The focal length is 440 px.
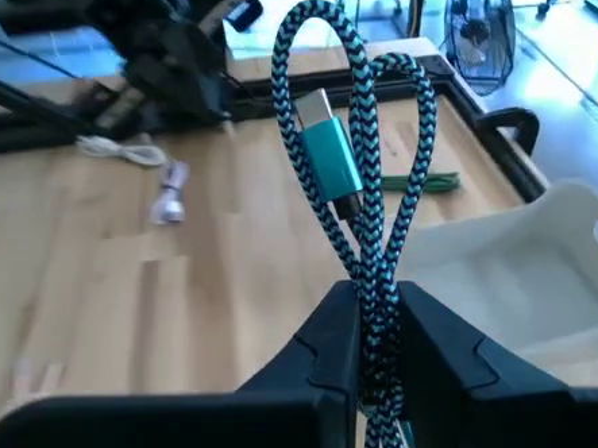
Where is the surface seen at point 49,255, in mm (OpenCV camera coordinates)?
(-250, 32, 462)

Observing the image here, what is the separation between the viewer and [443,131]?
0.555 meters

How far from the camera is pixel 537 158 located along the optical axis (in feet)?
5.861

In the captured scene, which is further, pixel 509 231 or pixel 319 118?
pixel 509 231

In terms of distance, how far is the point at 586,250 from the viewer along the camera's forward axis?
1.192 feet

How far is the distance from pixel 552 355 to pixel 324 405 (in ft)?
0.973

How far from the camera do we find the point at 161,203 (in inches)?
19.21

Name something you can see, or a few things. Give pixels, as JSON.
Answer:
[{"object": "teal-tipped braided cable", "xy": [344, 155]}]

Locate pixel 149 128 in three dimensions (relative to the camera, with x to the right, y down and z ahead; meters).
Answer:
(-0.190, -0.122, 0.579)

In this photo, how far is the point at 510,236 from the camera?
15.47 inches

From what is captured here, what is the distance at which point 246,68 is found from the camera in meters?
0.684

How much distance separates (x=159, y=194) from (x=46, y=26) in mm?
481

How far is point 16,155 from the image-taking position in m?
0.583

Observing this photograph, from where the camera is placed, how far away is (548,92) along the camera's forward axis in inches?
83.70

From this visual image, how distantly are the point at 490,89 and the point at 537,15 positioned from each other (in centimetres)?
126.0

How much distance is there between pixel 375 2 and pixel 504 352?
327.3cm

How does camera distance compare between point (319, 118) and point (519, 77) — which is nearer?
point (319, 118)

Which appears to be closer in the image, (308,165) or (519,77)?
(308,165)
